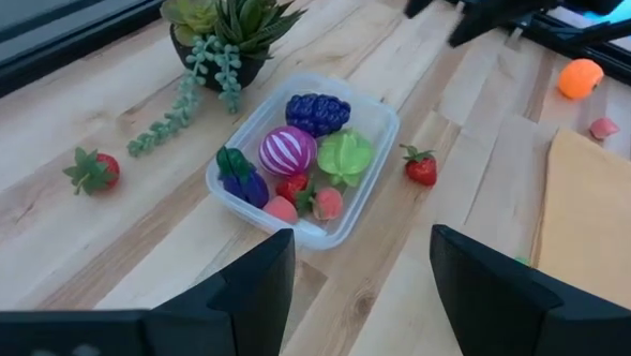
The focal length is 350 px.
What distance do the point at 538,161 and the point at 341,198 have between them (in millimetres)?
274

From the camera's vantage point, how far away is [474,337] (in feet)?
0.257

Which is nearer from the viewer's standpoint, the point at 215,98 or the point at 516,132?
the point at 215,98

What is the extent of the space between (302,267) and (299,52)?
29.7 centimetres

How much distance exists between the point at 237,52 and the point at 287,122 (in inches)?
3.27

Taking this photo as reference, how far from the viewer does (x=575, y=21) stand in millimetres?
612

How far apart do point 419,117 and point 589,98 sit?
1.012 ft

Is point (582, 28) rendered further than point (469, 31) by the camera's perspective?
Yes

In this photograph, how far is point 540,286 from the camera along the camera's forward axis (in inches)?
2.52

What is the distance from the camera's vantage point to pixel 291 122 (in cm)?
33.9

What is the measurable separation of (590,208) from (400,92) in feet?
0.833

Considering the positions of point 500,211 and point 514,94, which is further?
point 514,94

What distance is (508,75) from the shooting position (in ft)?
1.677

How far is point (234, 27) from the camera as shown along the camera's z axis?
1.079 feet

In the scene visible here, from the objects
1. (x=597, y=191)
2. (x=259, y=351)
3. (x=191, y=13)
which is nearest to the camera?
(x=259, y=351)

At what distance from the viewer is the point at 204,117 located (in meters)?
0.373

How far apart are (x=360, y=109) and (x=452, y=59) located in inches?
9.70

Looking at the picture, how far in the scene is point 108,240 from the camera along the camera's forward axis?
0.930 ft

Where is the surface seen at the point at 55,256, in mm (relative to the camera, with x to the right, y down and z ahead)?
(-199, 60, 270)

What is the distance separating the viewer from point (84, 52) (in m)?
0.395

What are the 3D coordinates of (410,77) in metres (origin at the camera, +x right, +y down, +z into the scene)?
(0.130, -0.137, 0.470)

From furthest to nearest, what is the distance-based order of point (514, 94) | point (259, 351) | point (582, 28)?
1. point (582, 28)
2. point (514, 94)
3. point (259, 351)

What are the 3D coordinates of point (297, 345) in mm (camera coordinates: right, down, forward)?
(-14, 126, 258)
